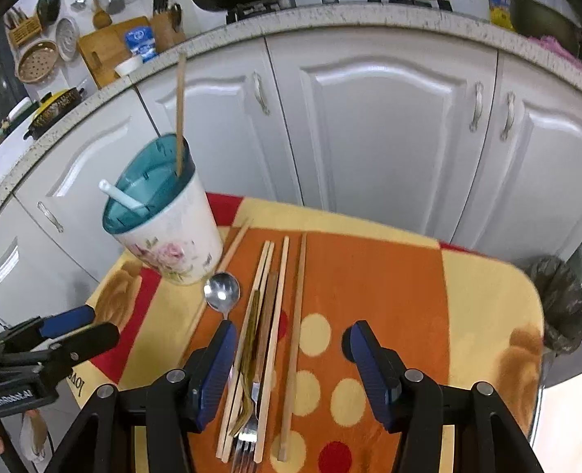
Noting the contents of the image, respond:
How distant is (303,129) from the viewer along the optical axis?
1.789 ft

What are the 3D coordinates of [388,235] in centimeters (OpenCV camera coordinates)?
(11.1, -0.3, 27.4)

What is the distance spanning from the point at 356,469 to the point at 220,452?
0.114 m

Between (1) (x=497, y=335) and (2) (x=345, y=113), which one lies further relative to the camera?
(2) (x=345, y=113)

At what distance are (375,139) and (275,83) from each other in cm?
24.5

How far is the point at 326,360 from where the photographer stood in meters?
0.198

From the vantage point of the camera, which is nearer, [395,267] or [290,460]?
[290,460]

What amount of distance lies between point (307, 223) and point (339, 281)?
9.2 centimetres

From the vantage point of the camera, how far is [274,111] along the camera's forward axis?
529 mm

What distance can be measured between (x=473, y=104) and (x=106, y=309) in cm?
70.7

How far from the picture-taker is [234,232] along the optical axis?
1.069ft

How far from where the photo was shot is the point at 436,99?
366mm

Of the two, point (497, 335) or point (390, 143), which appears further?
point (390, 143)

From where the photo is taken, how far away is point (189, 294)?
0.898 feet

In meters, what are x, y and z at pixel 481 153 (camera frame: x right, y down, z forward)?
(0.392, -0.186, 0.395)

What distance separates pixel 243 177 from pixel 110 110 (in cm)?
46.8

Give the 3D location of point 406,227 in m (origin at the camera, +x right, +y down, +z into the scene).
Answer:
(0.320, -0.031, 0.653)

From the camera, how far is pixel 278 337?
0.220 m

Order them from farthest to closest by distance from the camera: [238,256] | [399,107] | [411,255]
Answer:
[399,107] > [238,256] > [411,255]

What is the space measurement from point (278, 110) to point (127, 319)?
1.654ft

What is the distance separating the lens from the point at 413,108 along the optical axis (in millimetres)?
404

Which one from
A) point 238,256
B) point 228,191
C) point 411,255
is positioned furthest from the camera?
point 228,191

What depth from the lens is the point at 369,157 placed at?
536mm
